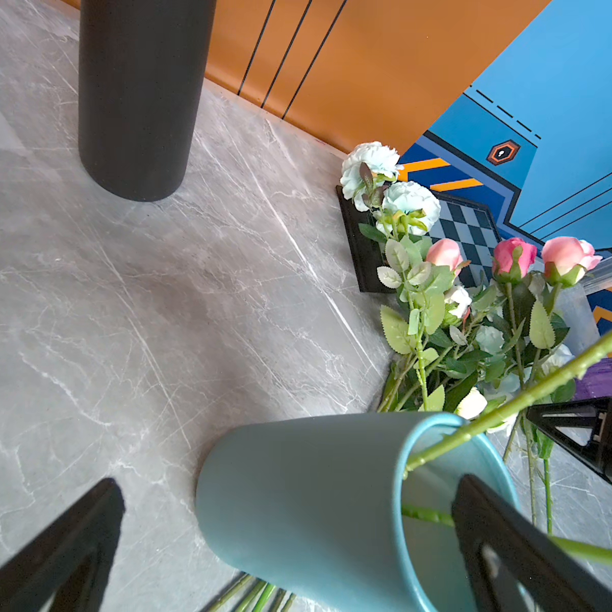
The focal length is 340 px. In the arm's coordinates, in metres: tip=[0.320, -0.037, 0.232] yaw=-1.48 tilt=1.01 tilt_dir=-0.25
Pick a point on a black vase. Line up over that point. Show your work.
Black vase: at (143, 39)
Where the gripper would land: (160, 487)
Error right in the image: about -0.073 m
Error up in the image: about 0.245 m
Image right, in the arm's axes = (cos(yaw), sin(yaw)) = (cos(-1.48), sin(-1.48)) = (0.091, -0.996)
Image up, in the arm's axes = (-sin(yaw), cos(yaw)) = (0.996, 0.091)
Move = error right * image right + error up * image up = -0.073 * (0.091, -0.996) + 0.245 * (0.996, 0.091) = (0.237, 0.095) m
Goal = tip + move = (0.320, -0.037) + (0.237, 0.095) = (0.557, 0.058) m
Distance to move = sqrt(0.237^2 + 0.095^2) = 0.255 m
Lined up before the move (within 0.02 m)? 0.255 >= 0.02, so no
